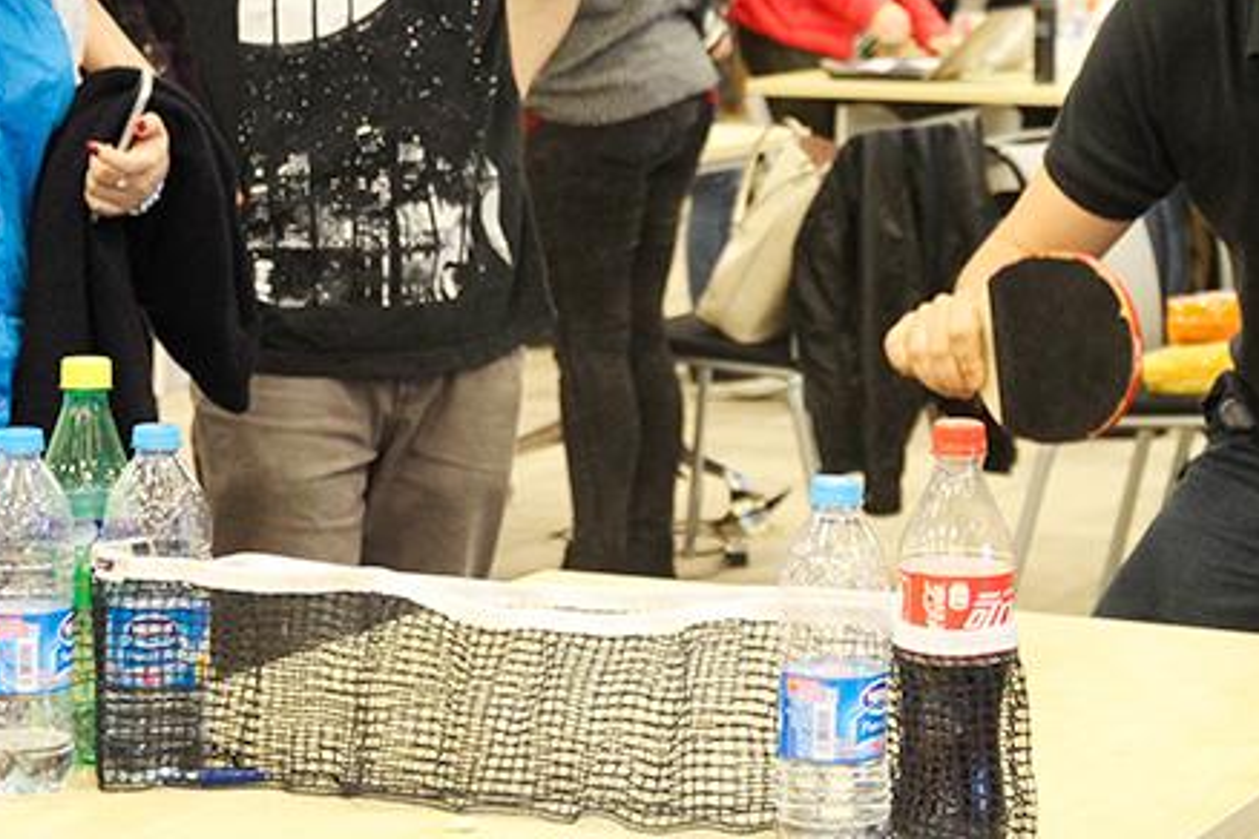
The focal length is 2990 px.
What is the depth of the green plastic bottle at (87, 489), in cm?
253.5
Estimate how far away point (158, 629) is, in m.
2.242
